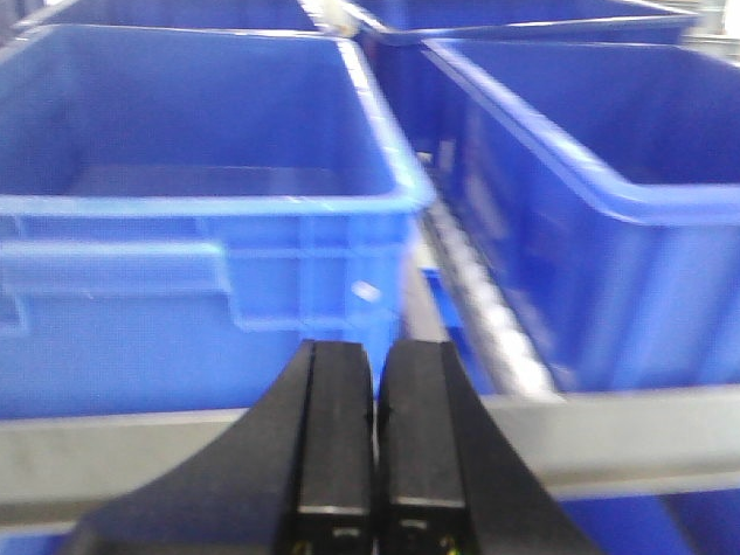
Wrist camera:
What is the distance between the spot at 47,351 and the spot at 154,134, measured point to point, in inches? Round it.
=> 16 in
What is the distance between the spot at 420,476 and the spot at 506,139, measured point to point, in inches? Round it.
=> 18 in
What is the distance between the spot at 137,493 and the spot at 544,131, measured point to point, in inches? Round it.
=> 16 in
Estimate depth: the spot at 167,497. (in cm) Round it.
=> 7 cm
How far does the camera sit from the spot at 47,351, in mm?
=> 328 mm
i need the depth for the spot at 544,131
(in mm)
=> 414 mm
